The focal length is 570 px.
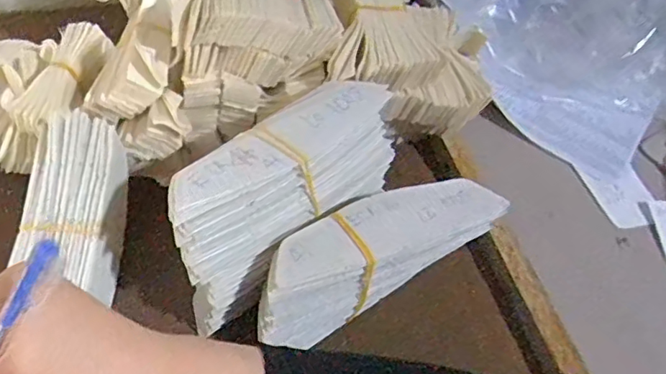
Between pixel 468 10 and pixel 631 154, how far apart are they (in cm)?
21.8

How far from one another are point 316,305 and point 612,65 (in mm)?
462

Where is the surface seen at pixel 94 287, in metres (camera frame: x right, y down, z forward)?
(-0.177, 0.075, 0.405)

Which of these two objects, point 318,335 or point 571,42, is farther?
point 571,42

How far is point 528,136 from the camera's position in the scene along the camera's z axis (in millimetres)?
570

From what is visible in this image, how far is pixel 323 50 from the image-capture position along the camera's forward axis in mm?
456

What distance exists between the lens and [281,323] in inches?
15.44

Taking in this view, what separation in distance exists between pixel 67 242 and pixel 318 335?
19.6 centimetres

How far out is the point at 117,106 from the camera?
454 mm

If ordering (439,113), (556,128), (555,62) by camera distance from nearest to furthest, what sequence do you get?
(439,113) → (556,128) → (555,62)

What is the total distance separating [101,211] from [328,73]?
0.677 feet

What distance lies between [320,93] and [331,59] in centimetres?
3.4

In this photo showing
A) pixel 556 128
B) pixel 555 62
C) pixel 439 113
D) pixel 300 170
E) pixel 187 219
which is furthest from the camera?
pixel 555 62

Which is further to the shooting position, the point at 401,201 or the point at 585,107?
the point at 585,107

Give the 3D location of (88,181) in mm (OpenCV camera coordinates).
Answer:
(-187, -4, 417)

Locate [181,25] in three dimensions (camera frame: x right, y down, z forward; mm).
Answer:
(-113, -120, 413)

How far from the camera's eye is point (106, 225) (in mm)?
416

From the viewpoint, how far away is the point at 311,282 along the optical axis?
0.379 metres

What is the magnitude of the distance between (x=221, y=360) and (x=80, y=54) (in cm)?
33.6

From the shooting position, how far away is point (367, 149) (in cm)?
44.9

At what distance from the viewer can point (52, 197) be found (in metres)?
0.410

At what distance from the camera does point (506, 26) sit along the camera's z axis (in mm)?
644

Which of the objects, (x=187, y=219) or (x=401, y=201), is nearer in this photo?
(x=187, y=219)
